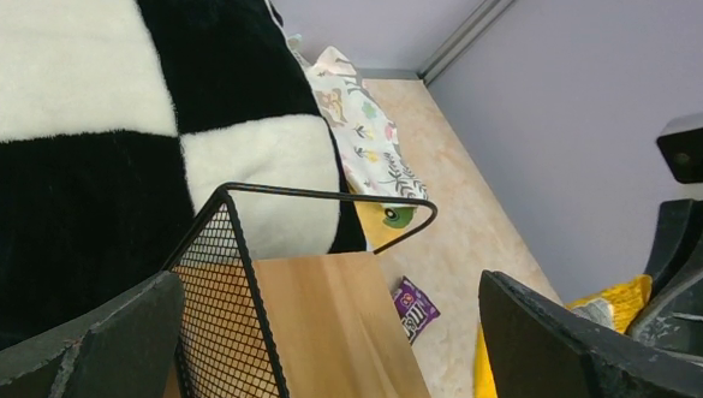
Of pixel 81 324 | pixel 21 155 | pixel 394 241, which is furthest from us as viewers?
pixel 394 241

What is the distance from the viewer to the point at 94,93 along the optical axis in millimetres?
280

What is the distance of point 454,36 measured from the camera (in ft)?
3.040

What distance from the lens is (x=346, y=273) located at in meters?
0.346

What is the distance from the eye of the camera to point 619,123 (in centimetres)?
79.1

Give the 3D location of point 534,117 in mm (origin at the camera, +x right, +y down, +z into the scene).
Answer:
(302, -135, 877)

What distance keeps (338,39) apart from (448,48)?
26.2 centimetres

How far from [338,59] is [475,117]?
32.4 cm

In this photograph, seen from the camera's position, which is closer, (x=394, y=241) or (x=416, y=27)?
(x=394, y=241)

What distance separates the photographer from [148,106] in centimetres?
30.4

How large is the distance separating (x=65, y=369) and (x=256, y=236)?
0.299m

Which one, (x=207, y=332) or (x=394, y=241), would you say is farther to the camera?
(x=394, y=241)

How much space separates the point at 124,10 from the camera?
0.312m

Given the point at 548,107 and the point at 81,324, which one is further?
the point at 548,107

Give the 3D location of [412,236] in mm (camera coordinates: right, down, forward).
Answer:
(80, 49, 687)

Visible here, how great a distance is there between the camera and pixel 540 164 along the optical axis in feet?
2.882

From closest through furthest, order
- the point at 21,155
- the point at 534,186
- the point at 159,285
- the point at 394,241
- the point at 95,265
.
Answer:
the point at 159,285, the point at 21,155, the point at 95,265, the point at 394,241, the point at 534,186

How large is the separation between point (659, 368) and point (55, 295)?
0.276 meters

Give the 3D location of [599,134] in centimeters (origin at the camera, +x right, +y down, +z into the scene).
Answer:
(37.8, -9.9, 81.2)

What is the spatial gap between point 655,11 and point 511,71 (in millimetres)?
220

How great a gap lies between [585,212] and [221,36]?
0.677 meters

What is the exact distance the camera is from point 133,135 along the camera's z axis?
29.4cm

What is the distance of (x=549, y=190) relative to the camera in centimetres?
87.4
